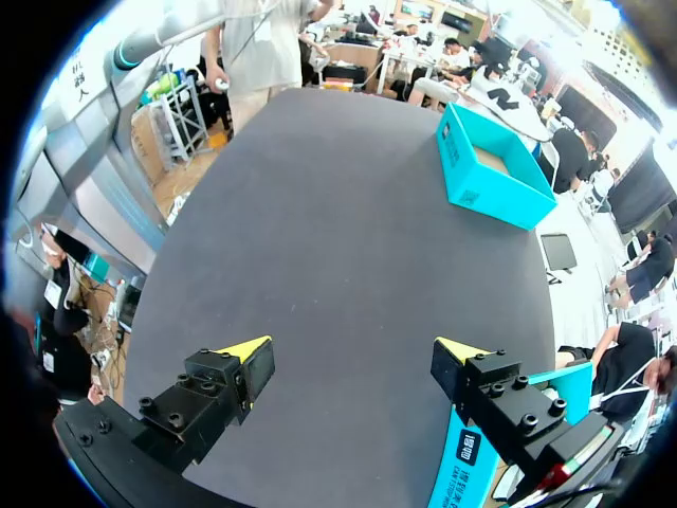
Input: hey which is further back, the spot at pixel (396, 223) or the spot at pixel (188, 300)
Output: spot at pixel (396, 223)
Input: What is the Euclidean distance between the spot at pixel (396, 223) and the spot at pixel (444, 423) (inches)? Just the number.
Output: 16
Input: Which one is closer to the lens, the spot at pixel (432, 421) or the spot at pixel (516, 211), in this image?
Output: spot at pixel (432, 421)
Input: Give me the range from the camera to the spot at pixel (282, 294). [inches] Just the number.
Output: 14
Input: How far is the spot at pixel (282, 294) to the spot at pixel (188, 300) (inches)? Just the number.
Output: 8
Input: Measure how far the spot at pixel (432, 421) and the spot at pixel (485, 231) are from each other. [inches] Just the number.
Output: 17
